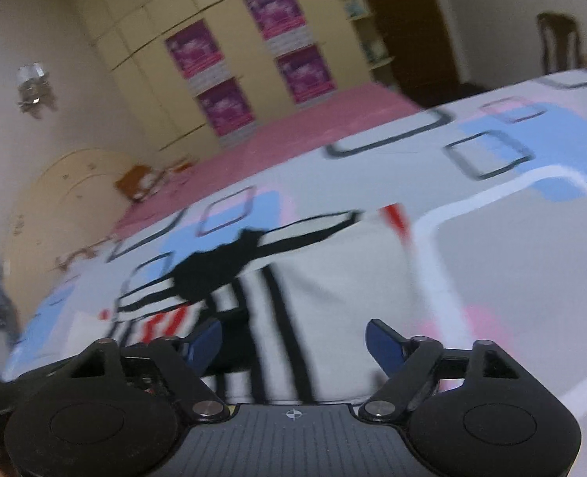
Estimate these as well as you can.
- estimated depth of the spot at pixel (503, 101): 0.4 m
- closer to camera (the spot at pixel (222, 10) vs the spot at pixel (457, 37)): the spot at pixel (222, 10)
- the cream wardrobe seen at (137, 60) range from camera: 1.9 m
- direct distance the cream wardrobe seen at (137, 60)–the spot at pixel (536, 236): 2.7 m
- proximity winner the spot at pixel (536, 236) vs the spot at pixel (74, 282): the spot at pixel (536, 236)
